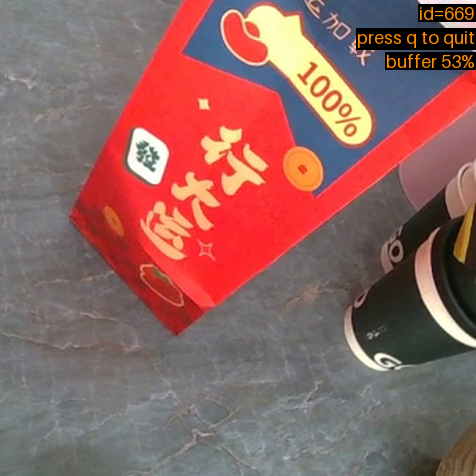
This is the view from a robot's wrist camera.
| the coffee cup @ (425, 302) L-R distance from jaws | 12.6 cm to the right |
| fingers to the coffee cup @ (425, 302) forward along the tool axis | 22.9 cm |
